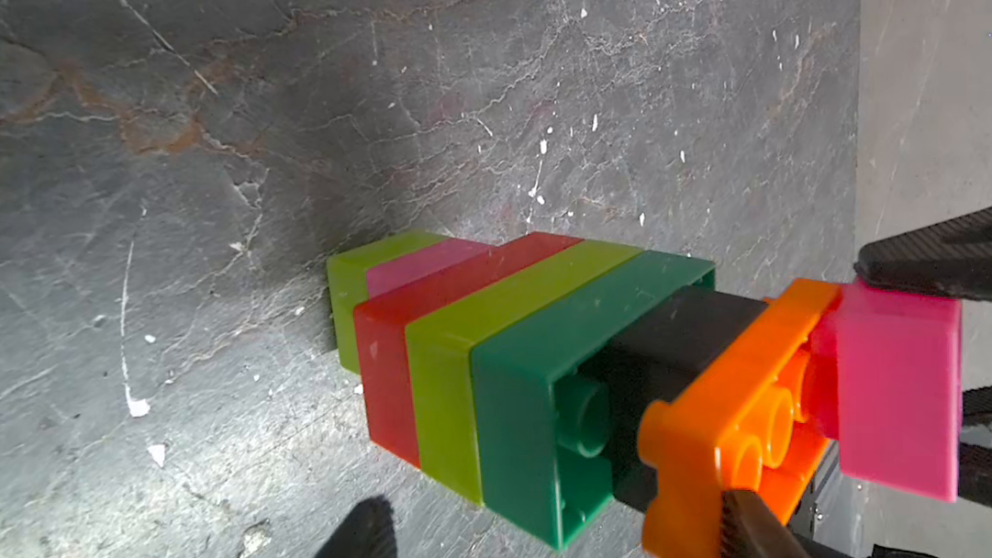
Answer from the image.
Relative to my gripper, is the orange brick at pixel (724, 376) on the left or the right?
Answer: right
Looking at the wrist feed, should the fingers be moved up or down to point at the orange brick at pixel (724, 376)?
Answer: up
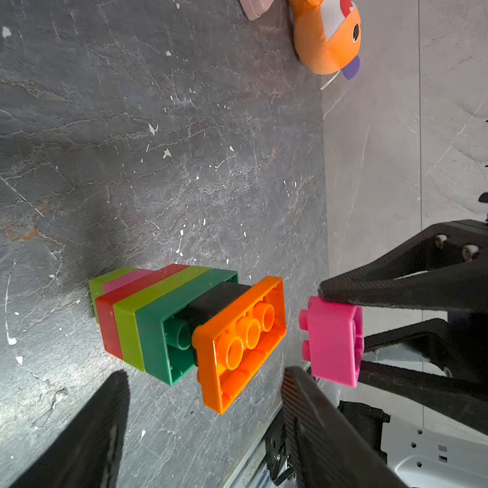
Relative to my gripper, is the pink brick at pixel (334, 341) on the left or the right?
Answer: right
